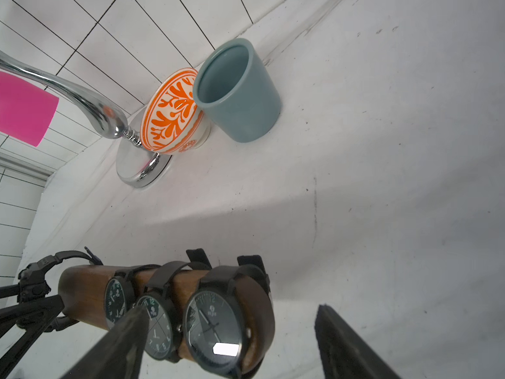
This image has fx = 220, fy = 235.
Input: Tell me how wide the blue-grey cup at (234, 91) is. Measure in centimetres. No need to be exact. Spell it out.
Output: seven centimetres
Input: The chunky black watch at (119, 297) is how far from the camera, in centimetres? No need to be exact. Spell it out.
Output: seventeen centimetres
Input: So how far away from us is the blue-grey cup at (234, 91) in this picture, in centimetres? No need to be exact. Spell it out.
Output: twenty centimetres
